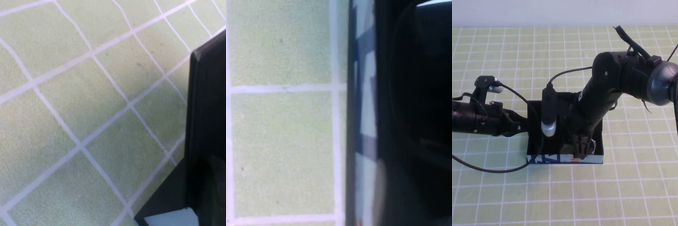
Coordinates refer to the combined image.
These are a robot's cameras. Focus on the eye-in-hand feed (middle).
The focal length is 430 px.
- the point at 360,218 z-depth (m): 0.160
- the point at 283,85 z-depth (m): 0.159
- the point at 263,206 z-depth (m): 0.159
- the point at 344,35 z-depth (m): 0.161
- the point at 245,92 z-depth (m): 0.157
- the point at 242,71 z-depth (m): 0.157
